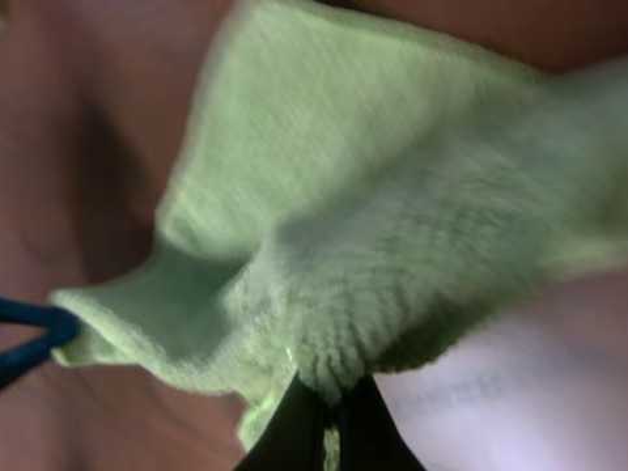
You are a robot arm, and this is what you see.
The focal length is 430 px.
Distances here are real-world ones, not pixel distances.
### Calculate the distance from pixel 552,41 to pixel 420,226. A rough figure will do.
79 mm

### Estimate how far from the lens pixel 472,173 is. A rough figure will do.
139 mm

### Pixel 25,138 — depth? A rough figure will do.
404 mm

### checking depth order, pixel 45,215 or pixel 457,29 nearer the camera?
pixel 457,29

